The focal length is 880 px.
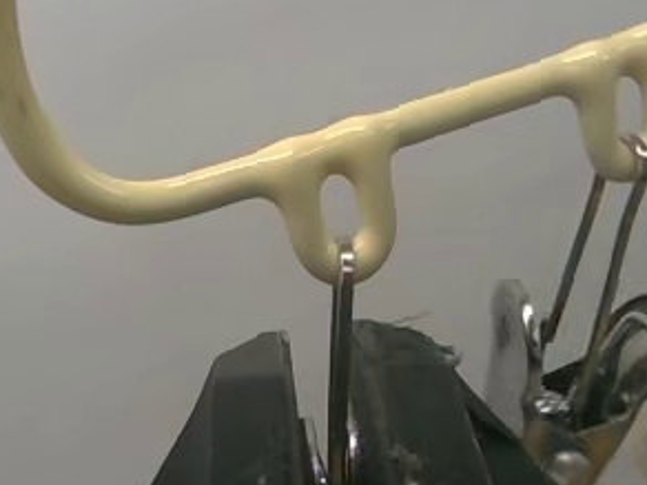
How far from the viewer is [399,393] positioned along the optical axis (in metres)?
0.082

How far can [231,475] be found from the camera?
0.072m

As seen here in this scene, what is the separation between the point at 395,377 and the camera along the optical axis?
0.084m

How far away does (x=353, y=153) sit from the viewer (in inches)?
4.37

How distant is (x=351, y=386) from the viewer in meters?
0.089

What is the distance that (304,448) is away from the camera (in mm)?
79

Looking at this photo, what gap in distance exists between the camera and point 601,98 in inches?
5.18

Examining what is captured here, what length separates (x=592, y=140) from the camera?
5.46 inches
